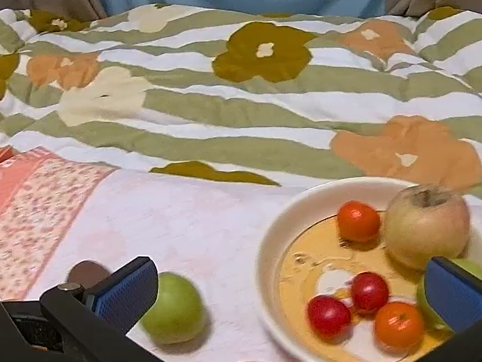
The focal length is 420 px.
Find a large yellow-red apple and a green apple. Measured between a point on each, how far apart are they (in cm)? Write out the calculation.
Large yellow-red apple: pixel (427, 228), depth ≈ 29.6 cm
Green apple: pixel (174, 308), depth ≈ 27.0 cm
Gap across the image ≈ 19.0 cm
Depth gap = 29.6 - 27.0 = 2.6 cm
Straight-line distance = sqrt(gap across the image^2 + depth gap^2) = sqrt(19.0^2 + 2.6^2) = 19.2 cm
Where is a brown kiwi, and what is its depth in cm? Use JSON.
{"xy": [87, 271], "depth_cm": 30.5}
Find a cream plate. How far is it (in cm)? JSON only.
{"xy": [276, 311], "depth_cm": 29.6}
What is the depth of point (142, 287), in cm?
11.5
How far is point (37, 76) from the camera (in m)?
0.979
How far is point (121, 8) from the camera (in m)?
1.549
